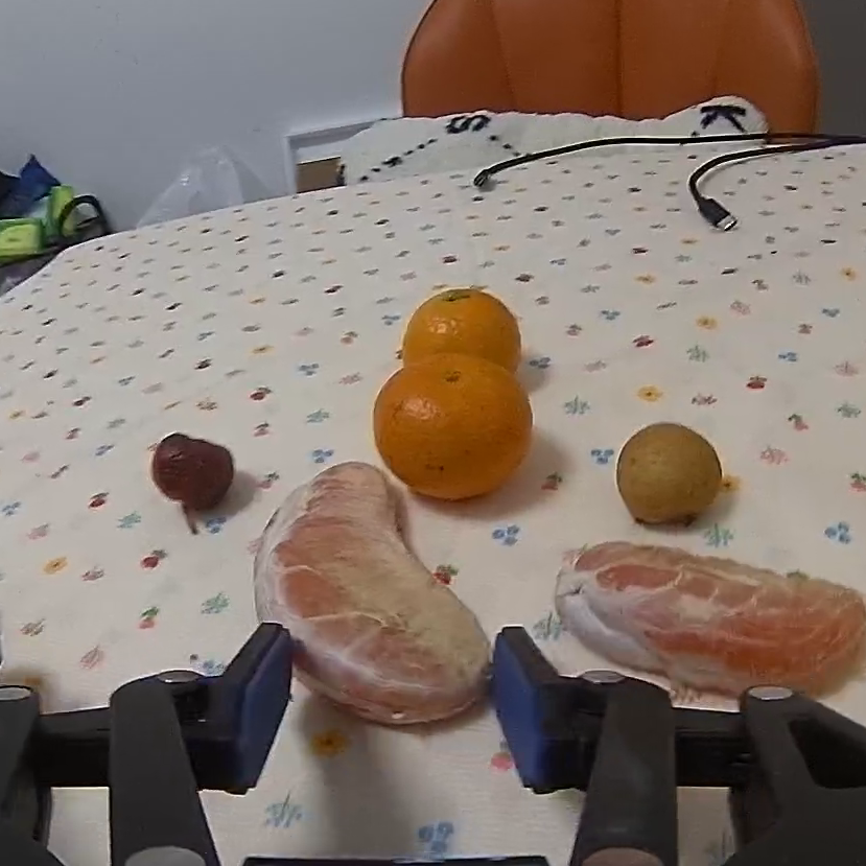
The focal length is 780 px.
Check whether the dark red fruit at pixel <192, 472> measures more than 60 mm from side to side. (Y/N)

N.

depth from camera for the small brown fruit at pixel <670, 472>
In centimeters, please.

18.8

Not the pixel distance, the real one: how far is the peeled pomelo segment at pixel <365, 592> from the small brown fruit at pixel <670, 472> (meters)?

0.082

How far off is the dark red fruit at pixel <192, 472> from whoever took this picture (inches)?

9.2

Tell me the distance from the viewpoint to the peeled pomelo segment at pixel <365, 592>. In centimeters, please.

17.0

